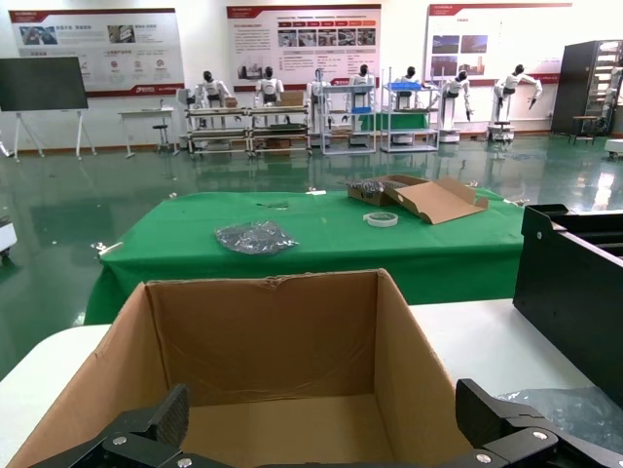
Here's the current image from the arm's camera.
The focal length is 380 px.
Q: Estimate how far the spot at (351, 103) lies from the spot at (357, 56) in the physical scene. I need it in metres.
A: approximately 1.195 metres
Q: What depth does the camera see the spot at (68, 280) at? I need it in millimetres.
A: approximately 2632 millimetres
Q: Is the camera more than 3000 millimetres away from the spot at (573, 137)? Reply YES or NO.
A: YES
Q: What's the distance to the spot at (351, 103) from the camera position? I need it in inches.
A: approximately 244.2 inches
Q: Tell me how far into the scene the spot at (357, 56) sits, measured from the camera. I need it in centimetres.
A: approximately 676.1 centimetres
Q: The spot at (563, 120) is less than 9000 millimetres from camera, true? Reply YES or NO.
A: YES
